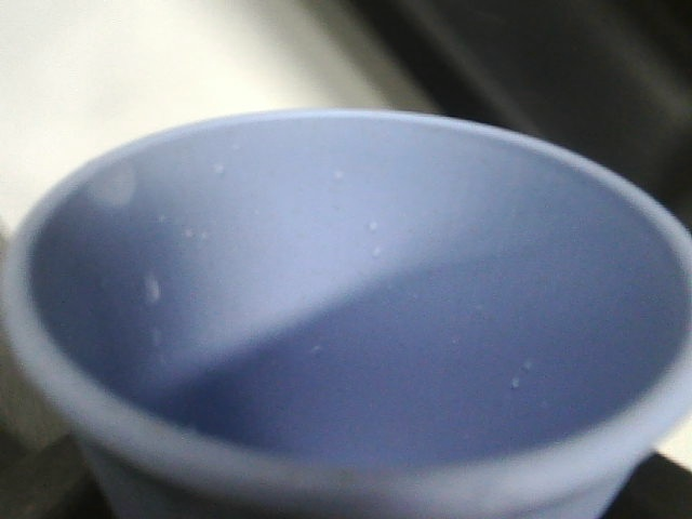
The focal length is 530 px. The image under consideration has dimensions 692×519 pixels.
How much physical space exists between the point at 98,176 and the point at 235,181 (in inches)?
1.06

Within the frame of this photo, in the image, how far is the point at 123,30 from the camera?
34.0 centimetres

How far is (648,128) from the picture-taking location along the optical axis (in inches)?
9.73

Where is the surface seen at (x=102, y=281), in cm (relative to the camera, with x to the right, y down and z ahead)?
(-4.0, 0.6, 8.8)

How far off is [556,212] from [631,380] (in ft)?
0.091

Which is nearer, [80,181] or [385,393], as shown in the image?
[80,181]

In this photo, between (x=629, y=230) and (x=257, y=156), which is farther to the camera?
(x=257, y=156)

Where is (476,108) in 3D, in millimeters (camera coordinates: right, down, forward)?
(59, -61, 237)

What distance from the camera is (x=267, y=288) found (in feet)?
0.379

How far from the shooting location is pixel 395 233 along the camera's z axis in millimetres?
114

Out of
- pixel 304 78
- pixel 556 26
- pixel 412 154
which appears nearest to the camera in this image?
pixel 412 154

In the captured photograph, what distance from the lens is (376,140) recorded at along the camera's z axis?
0.354 ft

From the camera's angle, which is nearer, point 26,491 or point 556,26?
point 26,491

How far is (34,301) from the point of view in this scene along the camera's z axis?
0.069 meters

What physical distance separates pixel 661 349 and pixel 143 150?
0.085 meters

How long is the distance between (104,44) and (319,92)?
0.479 feet

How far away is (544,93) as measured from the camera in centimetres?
24.9

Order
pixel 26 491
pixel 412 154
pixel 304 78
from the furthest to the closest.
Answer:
pixel 304 78
pixel 412 154
pixel 26 491

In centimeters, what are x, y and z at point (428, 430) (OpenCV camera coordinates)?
(2.0, 4.2, 12.3)

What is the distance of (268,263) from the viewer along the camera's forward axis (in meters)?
0.115

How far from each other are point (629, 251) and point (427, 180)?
43 mm

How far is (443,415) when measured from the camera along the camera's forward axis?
0.120 metres
